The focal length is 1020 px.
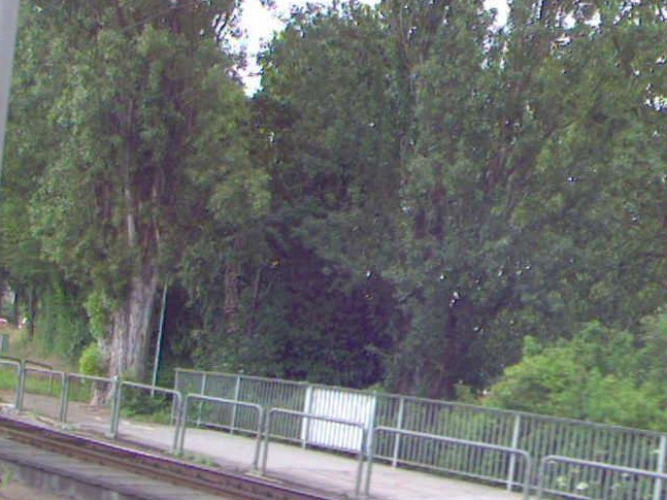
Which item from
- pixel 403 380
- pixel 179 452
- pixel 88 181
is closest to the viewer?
pixel 179 452

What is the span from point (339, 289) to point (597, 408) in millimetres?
13193

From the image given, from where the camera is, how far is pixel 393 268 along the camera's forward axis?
22892 millimetres

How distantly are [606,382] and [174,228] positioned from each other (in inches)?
533

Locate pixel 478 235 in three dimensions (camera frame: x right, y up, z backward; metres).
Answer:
(3.61, 0.35, -25.25)

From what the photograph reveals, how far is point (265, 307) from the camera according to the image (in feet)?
91.5

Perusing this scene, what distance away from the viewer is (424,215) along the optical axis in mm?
27580

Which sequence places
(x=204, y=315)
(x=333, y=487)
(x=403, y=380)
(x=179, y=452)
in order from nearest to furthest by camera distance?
(x=333, y=487) → (x=179, y=452) → (x=403, y=380) → (x=204, y=315)

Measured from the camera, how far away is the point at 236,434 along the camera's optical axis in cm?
2088

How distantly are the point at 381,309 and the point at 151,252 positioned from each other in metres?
7.09

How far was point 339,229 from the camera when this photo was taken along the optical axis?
27718mm

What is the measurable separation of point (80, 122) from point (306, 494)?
1339 cm

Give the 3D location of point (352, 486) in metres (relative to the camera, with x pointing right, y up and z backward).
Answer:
(0.25, -3.14, -13.89)

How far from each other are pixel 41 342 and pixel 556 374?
1506 inches

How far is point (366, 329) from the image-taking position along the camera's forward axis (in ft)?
93.5

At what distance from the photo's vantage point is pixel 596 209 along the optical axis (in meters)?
29.1

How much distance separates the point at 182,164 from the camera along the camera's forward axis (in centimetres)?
2559

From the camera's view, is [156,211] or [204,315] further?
[204,315]

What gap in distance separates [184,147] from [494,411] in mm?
12495

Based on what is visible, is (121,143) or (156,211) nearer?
(121,143)

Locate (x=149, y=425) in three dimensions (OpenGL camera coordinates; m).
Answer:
(-3.79, -3.52, -21.46)

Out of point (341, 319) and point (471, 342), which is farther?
point (341, 319)

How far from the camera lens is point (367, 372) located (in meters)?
27.9
